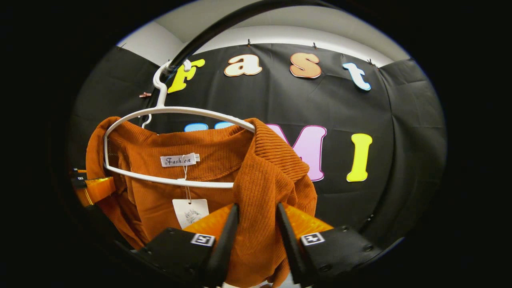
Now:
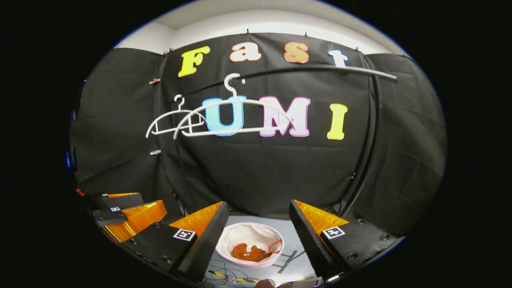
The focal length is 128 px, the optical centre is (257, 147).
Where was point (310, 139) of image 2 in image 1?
[324, 183]
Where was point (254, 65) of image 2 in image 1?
[252, 80]
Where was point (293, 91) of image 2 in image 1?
[302, 118]
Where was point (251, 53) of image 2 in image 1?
[250, 67]
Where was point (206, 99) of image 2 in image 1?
[190, 123]
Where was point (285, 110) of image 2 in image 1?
[291, 144]
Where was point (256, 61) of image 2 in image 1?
[255, 75]
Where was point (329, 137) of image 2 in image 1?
[349, 179]
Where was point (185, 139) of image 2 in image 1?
hidden
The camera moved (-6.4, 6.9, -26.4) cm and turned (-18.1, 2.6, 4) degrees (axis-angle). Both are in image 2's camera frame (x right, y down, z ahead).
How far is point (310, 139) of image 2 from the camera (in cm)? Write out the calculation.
Match in image 1: (324, 183)
Lens distortion: too large to triangulate
Estimated depth ≈ 87.5 cm
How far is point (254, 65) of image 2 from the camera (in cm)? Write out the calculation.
Match in image 1: (252, 80)
Lens distortion: too large to triangulate
Estimated depth ≈ 73.8 cm
